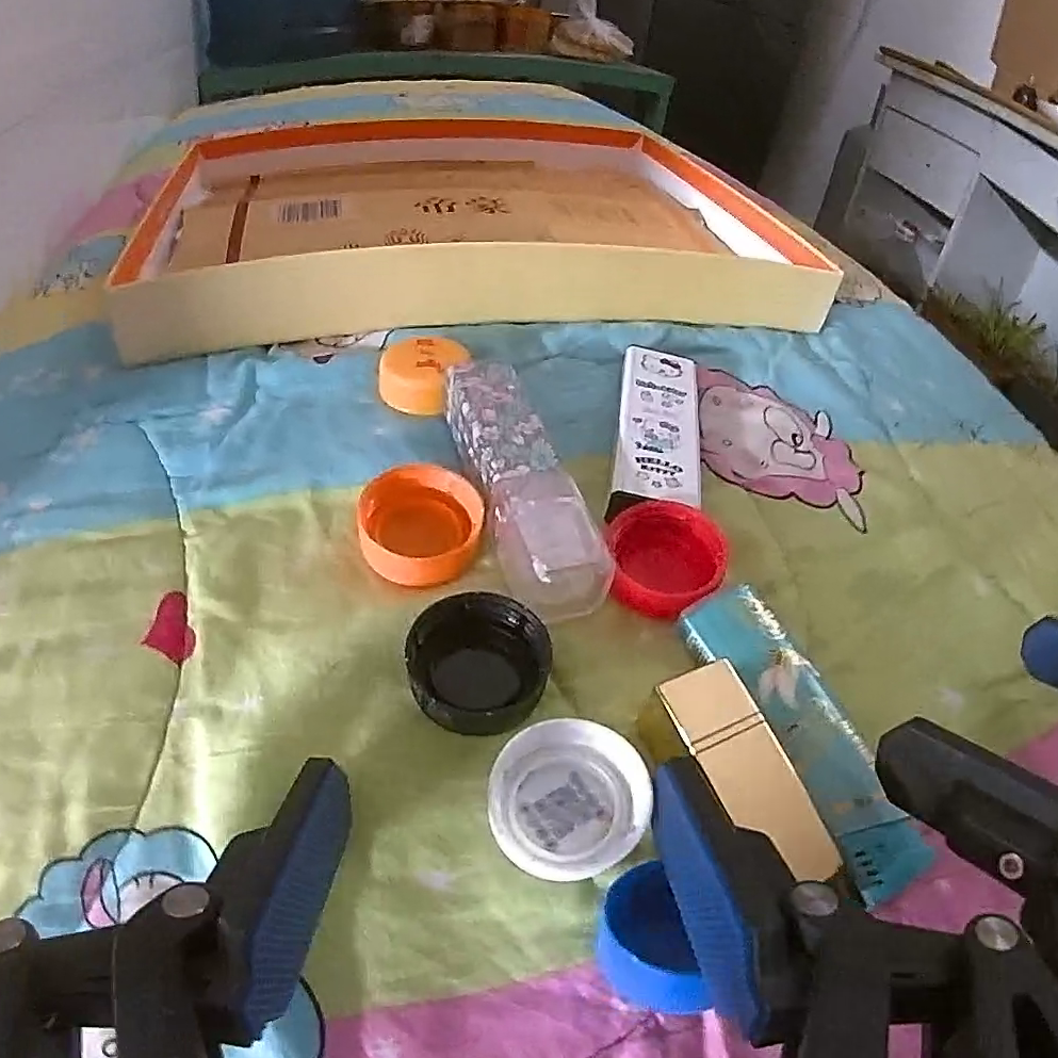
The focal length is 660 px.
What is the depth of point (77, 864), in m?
0.10
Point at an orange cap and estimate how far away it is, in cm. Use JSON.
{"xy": [421, 524], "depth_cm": 16.1}
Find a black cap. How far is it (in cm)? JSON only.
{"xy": [476, 665], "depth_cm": 13.9}
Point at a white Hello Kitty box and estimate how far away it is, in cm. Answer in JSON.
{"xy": [657, 428], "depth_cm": 18.3}
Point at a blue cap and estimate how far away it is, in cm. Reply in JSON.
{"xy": [645, 940], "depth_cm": 10.1}
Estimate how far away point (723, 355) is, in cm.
23.4
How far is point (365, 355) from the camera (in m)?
0.21
